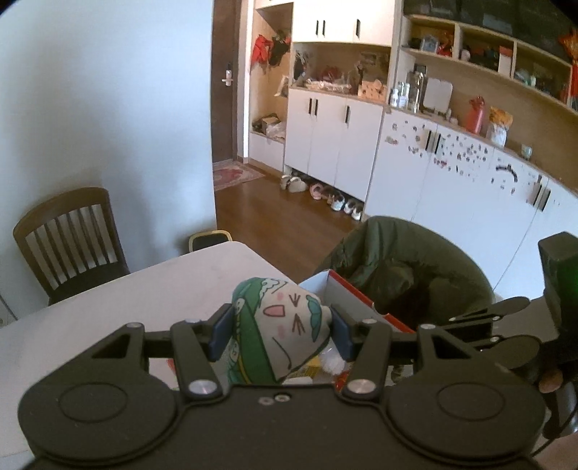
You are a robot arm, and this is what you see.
the green-and-white stuffed pouch located at (280, 327) z distance from camera ... 13 centimeters.
3D distance between the spot at pixel (244, 151) and the green-and-white stuffed pouch located at (280, 327) ... 316 centimeters.
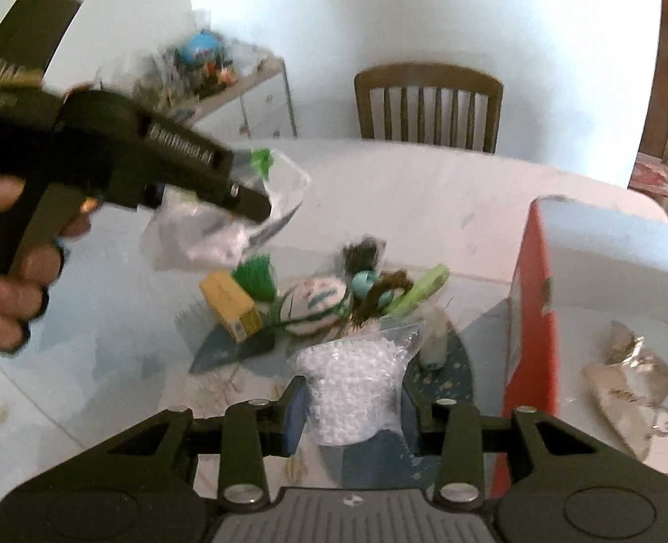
the silver pouch located at (632, 378) z distance from camera ... 20 centimeters.
3D distance between the silver pouch located at (632, 378) and the blue round mat located at (449, 368) ... 15 centimeters.
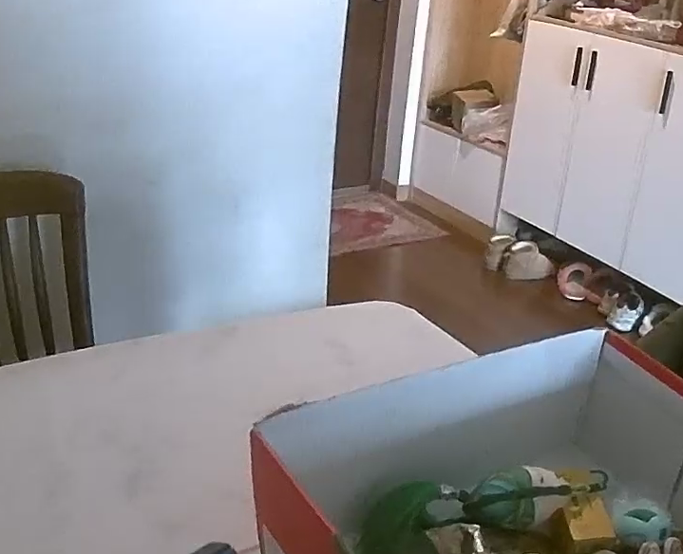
the green pouch located at (397, 518) z distance from camera ... 41 centimeters.
3D distance between the yellow carton located at (579, 523) and the spot at pixel (279, 37) ... 114 centimeters.
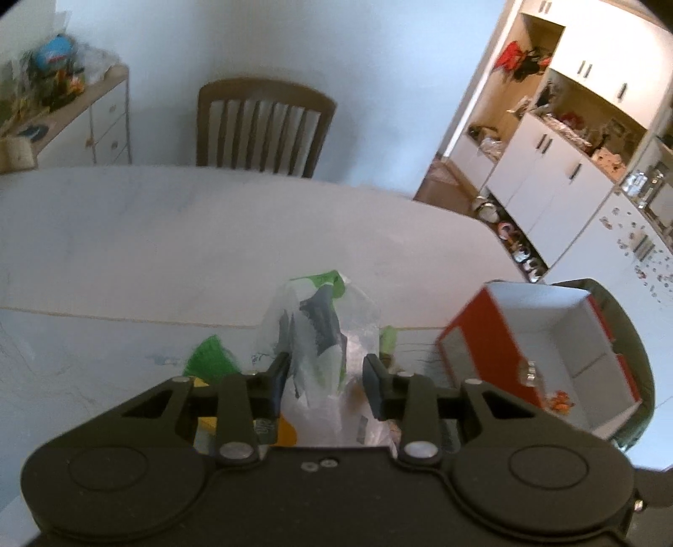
the red box located at (475, 349) z distance from camera ... 31 centimeters.
3D distance between the red box located at (475, 349) and the wooden chair located at (265, 126) ... 99 centimeters.
